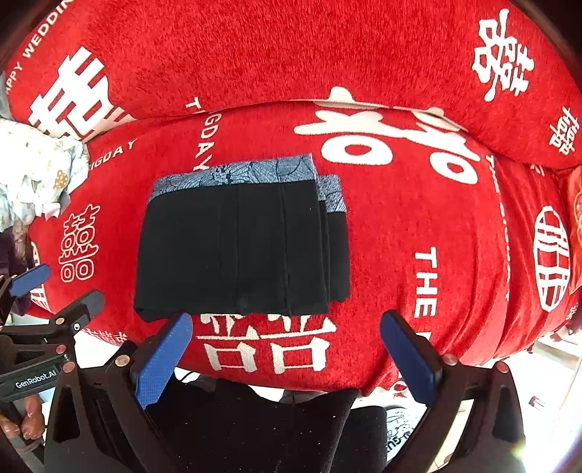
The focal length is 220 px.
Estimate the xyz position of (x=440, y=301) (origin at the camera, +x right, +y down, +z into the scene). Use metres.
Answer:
(0.245, 0.086, 0.297)

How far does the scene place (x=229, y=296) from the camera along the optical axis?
25.5 cm

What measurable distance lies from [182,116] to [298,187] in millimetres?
334

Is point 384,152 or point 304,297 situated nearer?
point 304,297

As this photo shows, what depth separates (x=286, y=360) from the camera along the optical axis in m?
0.323

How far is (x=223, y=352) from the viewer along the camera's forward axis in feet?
1.090

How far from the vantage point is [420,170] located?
12.98 inches

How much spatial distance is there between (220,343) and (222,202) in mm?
220

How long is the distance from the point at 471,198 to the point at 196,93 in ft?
1.804

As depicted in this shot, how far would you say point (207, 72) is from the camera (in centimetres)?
26.9

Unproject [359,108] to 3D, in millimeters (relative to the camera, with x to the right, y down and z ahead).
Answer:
(137, -271, 360)

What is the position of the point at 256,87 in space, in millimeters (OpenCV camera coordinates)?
(-56, -274, 308)

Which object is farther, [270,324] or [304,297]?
[270,324]

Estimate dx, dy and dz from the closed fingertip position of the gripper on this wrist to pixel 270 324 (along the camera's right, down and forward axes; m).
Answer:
(-0.028, 0.075, 0.191)

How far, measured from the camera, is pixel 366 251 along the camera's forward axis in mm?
317

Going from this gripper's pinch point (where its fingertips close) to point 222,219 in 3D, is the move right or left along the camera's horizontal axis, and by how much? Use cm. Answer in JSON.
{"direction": "left", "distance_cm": 8.5}

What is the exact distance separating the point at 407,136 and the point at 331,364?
0.422 m

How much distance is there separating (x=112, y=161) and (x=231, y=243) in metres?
0.434

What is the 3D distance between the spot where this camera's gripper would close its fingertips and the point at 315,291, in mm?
122

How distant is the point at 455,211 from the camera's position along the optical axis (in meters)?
0.312

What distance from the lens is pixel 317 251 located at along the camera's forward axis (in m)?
0.260

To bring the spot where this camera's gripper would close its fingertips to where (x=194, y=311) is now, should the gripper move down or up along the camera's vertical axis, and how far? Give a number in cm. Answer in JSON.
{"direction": "down", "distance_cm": 4.4}

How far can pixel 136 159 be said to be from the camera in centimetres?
39.0

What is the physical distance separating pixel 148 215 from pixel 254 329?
0.792 feet
